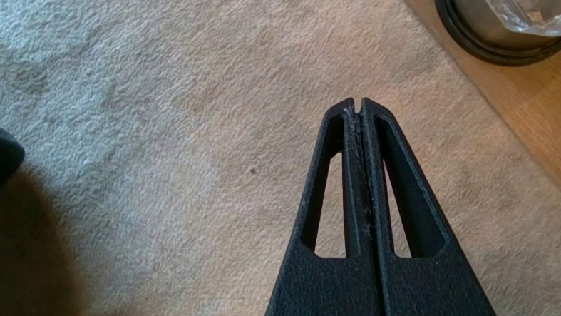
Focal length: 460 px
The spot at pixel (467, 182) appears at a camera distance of 26.0 inches.
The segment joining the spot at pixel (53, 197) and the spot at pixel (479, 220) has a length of 24.1 inches.
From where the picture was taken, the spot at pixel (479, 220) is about 25.8 inches away.
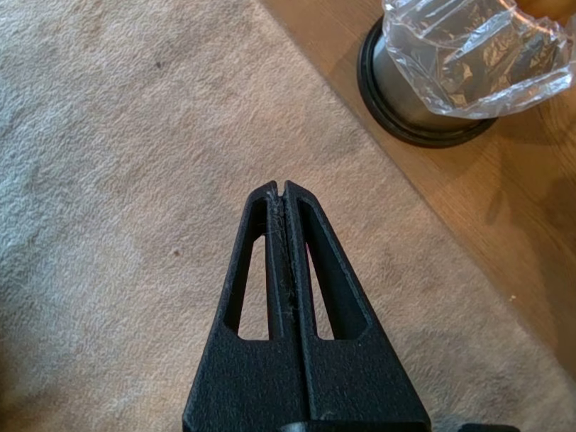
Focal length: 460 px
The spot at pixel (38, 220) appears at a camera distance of 25.1 inches.
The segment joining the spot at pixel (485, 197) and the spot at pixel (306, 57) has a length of 13.6 inches.
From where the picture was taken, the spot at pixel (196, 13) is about 27.9 inches away.
